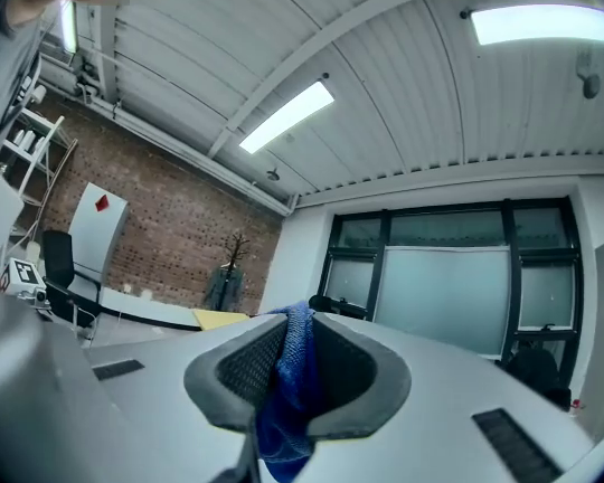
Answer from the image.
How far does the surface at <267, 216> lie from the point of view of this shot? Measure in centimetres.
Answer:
349.6
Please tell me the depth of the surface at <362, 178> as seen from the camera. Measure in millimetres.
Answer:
2428
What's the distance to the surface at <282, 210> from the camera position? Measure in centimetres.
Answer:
338.7
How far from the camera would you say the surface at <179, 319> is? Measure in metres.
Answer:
2.287
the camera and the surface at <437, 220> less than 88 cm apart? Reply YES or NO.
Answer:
NO
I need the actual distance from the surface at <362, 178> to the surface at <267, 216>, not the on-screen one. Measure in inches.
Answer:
79.8
